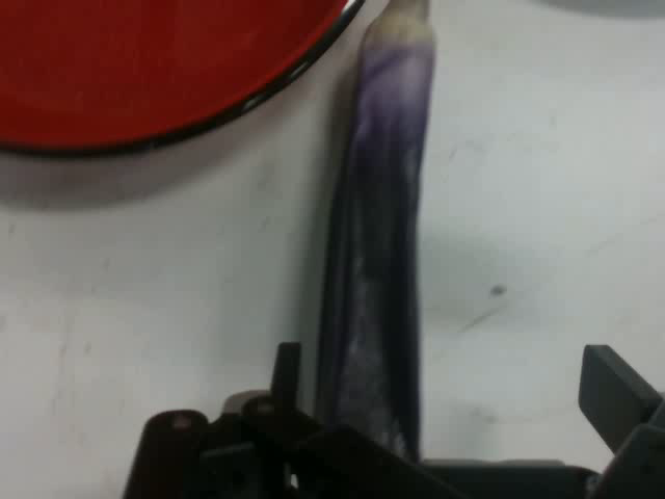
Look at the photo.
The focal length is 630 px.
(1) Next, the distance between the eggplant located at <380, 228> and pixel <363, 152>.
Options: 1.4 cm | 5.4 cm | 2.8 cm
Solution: 2.8 cm
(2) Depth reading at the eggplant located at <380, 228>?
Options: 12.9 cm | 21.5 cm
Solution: 21.5 cm
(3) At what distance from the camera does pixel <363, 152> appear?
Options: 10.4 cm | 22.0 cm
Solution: 22.0 cm
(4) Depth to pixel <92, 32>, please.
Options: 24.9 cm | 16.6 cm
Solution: 24.9 cm
